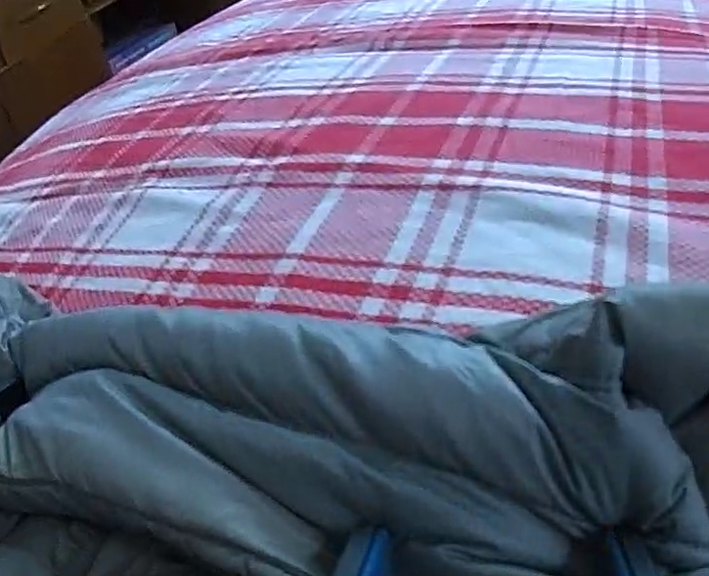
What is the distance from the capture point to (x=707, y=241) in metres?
0.162

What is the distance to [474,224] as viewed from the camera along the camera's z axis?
7.47 inches

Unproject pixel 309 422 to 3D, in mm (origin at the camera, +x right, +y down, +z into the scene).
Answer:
(-9, 26, 116)

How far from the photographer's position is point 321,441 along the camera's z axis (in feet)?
0.375

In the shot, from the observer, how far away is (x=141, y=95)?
399mm

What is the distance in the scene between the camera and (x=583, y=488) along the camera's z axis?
0.332 feet

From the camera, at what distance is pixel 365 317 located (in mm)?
167

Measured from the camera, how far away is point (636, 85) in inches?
10.23

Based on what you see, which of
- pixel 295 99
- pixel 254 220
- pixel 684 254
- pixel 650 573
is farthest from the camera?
pixel 295 99

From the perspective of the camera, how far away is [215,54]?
438 millimetres

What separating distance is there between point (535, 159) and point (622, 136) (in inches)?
1.65

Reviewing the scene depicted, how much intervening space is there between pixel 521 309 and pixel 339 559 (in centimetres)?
8.5

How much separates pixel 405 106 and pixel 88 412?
0.205m

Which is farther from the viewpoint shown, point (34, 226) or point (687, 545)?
point (34, 226)

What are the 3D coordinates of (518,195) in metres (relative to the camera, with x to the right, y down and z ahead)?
(0.054, -0.032, 0.197)

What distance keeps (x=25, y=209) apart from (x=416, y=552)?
0.297 meters

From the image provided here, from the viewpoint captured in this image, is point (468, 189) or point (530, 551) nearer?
point (530, 551)

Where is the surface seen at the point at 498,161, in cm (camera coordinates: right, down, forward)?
(5.2, -4.8, 21.8)

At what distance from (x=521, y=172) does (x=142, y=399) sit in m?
0.150

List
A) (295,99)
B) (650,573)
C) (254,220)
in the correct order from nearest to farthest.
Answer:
(650,573), (254,220), (295,99)

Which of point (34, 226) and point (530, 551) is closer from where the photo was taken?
point (530, 551)

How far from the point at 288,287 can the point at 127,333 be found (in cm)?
6.2

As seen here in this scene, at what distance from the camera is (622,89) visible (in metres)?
0.258
